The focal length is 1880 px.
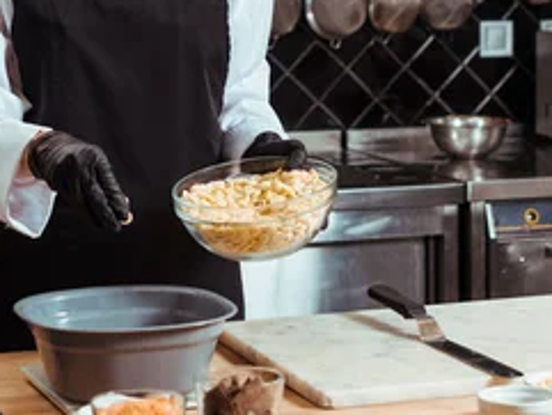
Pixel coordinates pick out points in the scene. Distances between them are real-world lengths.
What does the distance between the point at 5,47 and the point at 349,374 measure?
780 millimetres

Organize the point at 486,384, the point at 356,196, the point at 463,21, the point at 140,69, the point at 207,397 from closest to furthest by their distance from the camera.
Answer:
1. the point at 207,397
2. the point at 486,384
3. the point at 140,69
4. the point at 356,196
5. the point at 463,21

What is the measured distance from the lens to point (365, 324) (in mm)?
2593

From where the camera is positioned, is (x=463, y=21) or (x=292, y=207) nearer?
(x=292, y=207)

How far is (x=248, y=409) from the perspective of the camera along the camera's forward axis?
190cm

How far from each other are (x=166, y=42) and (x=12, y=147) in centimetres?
47

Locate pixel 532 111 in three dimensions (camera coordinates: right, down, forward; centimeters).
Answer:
(68, -26, 502)

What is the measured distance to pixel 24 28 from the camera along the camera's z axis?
2751 mm

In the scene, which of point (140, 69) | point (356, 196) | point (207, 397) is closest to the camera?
point (207, 397)

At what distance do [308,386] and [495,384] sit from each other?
0.23 metres

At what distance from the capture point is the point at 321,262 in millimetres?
4138

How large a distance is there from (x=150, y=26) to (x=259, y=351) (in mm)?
638

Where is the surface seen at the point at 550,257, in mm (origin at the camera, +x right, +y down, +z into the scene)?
(622, 114, 4259)

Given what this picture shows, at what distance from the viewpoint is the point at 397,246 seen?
165 inches

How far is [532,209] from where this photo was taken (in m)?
4.25

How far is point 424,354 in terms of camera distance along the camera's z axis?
239cm

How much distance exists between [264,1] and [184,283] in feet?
1.56

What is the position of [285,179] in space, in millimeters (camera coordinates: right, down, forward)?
(12, -35, 2410)

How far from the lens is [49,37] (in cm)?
277

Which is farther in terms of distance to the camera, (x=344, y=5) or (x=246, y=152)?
(x=344, y=5)

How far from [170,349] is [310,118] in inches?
106

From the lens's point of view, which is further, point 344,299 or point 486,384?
point 344,299

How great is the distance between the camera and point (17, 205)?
8.44 ft
